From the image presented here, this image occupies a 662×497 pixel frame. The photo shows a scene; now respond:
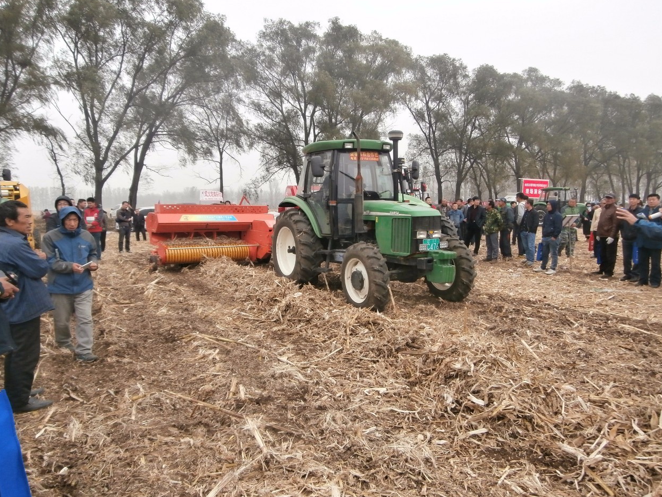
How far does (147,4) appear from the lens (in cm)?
2270

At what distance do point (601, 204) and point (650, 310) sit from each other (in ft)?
14.0

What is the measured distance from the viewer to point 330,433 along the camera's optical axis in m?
3.01

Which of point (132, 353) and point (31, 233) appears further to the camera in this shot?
point (31, 233)

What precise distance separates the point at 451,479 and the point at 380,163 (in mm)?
5023

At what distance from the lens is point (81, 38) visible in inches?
852

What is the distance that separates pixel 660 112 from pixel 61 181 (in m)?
43.6

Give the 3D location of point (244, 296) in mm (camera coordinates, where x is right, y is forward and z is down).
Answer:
(-1195, 6553, 663)

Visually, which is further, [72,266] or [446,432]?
[72,266]

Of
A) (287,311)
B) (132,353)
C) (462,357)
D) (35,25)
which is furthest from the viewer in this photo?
(35,25)

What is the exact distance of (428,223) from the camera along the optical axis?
603 centimetres

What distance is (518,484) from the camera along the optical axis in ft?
8.33

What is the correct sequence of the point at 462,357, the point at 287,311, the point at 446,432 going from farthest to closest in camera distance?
the point at 287,311 > the point at 462,357 > the point at 446,432

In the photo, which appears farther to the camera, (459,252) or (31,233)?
(31,233)

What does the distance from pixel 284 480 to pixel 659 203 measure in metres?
8.84

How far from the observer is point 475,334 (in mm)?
4791

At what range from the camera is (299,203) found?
7.43 metres

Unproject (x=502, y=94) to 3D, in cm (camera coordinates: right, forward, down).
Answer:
(1163, 3207, -1043)

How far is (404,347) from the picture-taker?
4292 millimetres

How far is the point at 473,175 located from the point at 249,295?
1204 inches

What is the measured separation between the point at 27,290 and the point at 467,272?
191 inches

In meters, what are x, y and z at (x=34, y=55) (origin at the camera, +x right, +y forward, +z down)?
(-12.96, 20.73, -8.44)

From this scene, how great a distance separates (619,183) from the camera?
51.7 metres
